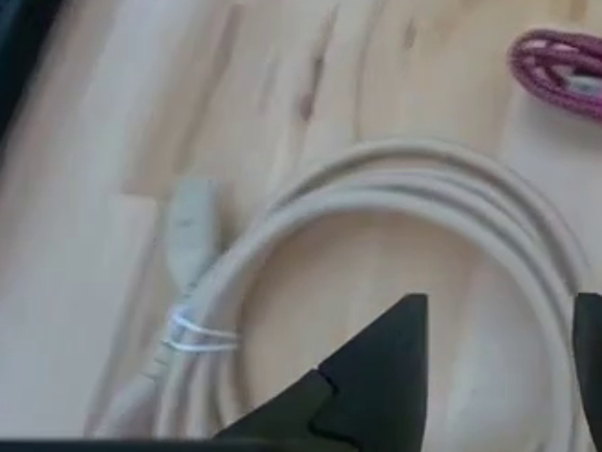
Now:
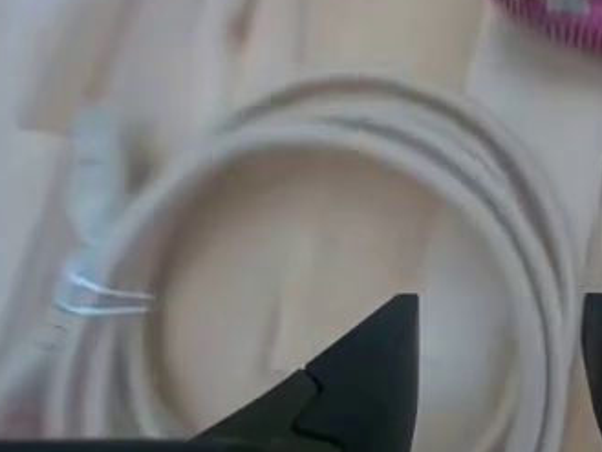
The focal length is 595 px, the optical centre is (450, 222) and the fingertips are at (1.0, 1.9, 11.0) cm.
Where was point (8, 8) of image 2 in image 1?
[109, 91]
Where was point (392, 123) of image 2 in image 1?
[437, 187]
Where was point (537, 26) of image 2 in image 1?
[559, 104]
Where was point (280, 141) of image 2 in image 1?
[345, 205]
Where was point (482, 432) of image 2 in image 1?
out of view
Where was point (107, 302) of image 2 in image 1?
[202, 341]
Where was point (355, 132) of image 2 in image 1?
[407, 196]
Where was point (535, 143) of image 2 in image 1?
[561, 204]
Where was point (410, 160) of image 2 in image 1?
[454, 219]
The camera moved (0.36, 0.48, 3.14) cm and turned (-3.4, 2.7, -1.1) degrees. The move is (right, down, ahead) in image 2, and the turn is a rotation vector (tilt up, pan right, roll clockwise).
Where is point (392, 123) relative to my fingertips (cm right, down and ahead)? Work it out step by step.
Match in image 1: (437, 187)
Lens distortion: small
With the camera's turn undone = (437, 187) rotated by (3.4, -2.7, 1.1) degrees = (410, 151)
Shift in y = 151 − 123 = 28 px
Pixels from centre = 151 − 222 = -71 px
Depth = (focal length × move down − pixels from centre × move ahead) ÷ shift = (595 × 0.48 − (-71) × 3.14) ÷ 28 = (285.6 − (-222.94)) ÷ 28 = 508.54 ÷ 28 = 18.2 cm
Right of the camera = (x − centre x) × depth ÷ focal length = (392 − 450) × 18.2 ÷ 595 = -1.8 cm
Down from the camera = (y − centre y) × depth ÷ focal length = (123 − 222) × 18.2 ÷ 595 = -3.0 cm
From the fingertips = (right, down, depth) − fingertips = (-1.8, -3.0, 18.2) − (1.0, 1.9, 11.0) = (-2.8, -4.9, 7.2) cm
Between the fingers? no
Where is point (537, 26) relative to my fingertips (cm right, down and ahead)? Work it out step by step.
Match in image 1: (559, 104)
Lens distortion: small
With the camera's turn undone = (559, 104) rotated by (3.4, -2.7, 1.1) degrees = (534, 70)
Shift in y = 70 − 26 = 44 px
Pixels from centre = 70 − 222 = -152 px
Depth = (focal length × move down − pixels from centre × move ahead) ÷ shift = (595 × 0.48 − (-152) × 3.14) ÷ 44 = (285.6 − (-477.28)) ÷ 44 = 762.88 ÷ 44 = 17.3 cm
Right of the camera = (x − centre x) × depth ÷ focal length = (537 − 450) × 17.3 ÷ 595 = 2.5 cm
Down from the camera = (y − centre y) × depth ÷ focal length = (26 − 222) × 17.3 ÷ 595 = -5.7 cm
From the fingertips = (right, down, depth) − fingertips = (2.5, -5.7, 17.3) − (1.0, 1.9, 11.0) = (1.5, -7.6, 6.3) cm
Between the fingers? no
